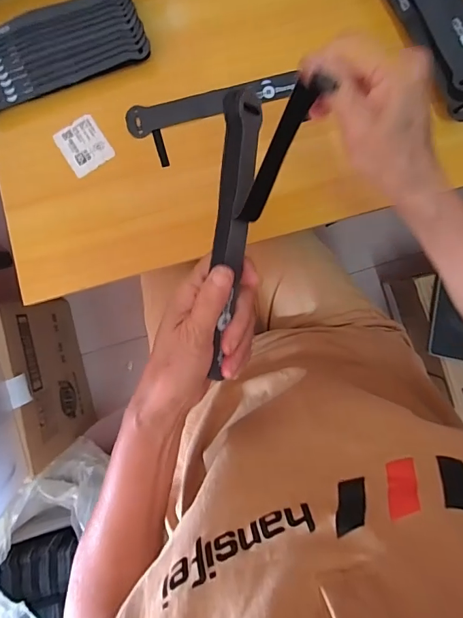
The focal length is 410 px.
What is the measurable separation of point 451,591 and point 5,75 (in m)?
0.533

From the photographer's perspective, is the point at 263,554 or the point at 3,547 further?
the point at 3,547

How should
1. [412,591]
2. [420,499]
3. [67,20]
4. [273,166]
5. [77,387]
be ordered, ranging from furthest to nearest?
[77,387], [67,20], [273,166], [420,499], [412,591]

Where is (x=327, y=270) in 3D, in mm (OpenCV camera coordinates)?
(115, -51, 502)

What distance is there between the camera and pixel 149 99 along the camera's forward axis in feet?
1.384

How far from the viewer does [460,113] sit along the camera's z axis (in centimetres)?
41.1

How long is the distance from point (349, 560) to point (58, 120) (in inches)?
18.10

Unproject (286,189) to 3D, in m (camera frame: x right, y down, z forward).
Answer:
(0.064, -0.142, 0.467)

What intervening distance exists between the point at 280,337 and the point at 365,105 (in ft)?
0.956

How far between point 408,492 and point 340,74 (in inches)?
9.26

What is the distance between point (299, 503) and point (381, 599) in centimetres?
6.6

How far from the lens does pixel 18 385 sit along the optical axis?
66.3cm

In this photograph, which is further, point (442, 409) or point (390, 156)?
point (442, 409)

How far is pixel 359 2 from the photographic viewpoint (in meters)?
0.424

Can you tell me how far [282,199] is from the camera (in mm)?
473

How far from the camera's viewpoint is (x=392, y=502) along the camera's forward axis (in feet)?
0.774

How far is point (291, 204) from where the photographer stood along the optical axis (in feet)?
1.551

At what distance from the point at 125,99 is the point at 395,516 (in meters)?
0.433

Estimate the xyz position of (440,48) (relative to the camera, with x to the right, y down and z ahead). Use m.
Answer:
(0.208, -0.261, 0.387)

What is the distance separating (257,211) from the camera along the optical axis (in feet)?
0.909

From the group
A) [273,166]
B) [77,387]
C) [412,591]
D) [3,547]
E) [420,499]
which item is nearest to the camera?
[412,591]

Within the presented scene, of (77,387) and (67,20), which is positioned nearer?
(67,20)

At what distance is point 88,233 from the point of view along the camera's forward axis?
1.427ft
